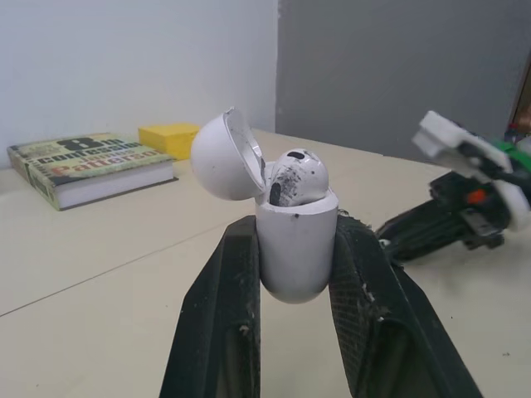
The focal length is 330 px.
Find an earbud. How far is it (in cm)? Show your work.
Position in the image: (299, 174)
Endpoints: (271, 177), (328, 177)
Apparent size = 328 - 271 = 57 px
Actual size ≈ 1.4 cm
Depth = focal length × actual size / apparent size = 330 × 1.4 / 57 = 8.1 cm
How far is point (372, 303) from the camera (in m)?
0.061
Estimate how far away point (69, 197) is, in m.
0.372
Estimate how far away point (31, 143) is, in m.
0.516
